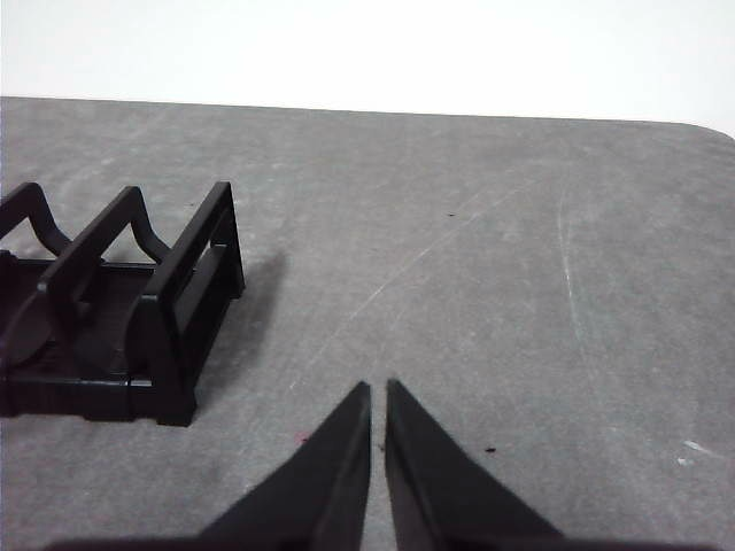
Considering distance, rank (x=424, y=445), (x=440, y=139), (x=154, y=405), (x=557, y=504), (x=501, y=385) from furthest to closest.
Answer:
(x=440, y=139) → (x=501, y=385) → (x=154, y=405) → (x=557, y=504) → (x=424, y=445)

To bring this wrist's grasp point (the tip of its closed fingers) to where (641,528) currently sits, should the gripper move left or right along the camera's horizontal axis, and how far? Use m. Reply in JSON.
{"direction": "right", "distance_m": 0.111}

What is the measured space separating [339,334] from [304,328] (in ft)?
0.07

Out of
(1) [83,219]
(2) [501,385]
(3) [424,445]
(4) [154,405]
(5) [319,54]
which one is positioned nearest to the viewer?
(3) [424,445]

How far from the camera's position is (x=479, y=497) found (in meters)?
0.07

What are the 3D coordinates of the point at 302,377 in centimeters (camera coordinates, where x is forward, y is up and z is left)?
(28.5, -5.7, 4.1)

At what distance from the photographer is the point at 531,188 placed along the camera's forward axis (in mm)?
504

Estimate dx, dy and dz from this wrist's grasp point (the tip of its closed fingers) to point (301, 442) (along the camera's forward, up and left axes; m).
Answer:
(0.126, -0.051, 0.037)

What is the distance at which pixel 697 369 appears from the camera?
30.2cm

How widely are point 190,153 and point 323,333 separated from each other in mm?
324

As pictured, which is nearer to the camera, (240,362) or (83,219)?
(240,362)

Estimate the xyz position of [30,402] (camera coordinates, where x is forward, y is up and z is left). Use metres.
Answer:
(0.253, -0.063, 0.168)

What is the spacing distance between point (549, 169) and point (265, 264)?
1.085 ft

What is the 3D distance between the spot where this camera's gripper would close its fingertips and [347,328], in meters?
0.20

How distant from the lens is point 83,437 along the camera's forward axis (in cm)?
24.7

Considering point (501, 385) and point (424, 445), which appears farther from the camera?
point (501, 385)

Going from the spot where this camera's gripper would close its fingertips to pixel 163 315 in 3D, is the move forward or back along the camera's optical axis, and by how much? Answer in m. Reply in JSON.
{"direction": "forward", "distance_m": 0.098}

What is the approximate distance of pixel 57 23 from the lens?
0.64m

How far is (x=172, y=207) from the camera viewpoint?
1.457 ft

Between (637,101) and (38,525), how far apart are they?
75.1 cm

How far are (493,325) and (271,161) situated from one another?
316 millimetres

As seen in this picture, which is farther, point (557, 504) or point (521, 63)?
point (521, 63)

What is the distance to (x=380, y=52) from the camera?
0.66m

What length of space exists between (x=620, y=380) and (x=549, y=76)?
19.63 inches

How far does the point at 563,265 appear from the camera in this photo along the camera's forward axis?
39.0 centimetres

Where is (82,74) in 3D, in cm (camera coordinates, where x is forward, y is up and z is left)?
(67.1, 25.8, 38.0)

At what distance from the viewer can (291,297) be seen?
34.5 cm
